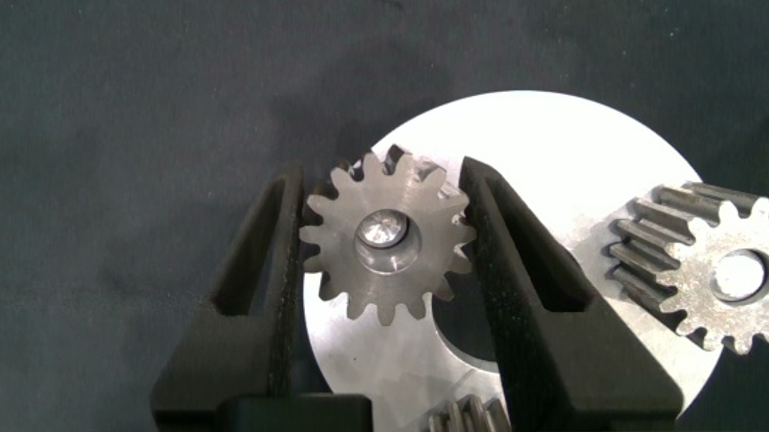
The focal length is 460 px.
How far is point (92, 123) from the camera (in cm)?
16.6
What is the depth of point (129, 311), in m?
0.177
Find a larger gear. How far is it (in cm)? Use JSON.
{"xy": [700, 252], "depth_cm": 11.6}
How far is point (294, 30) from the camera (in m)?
0.152
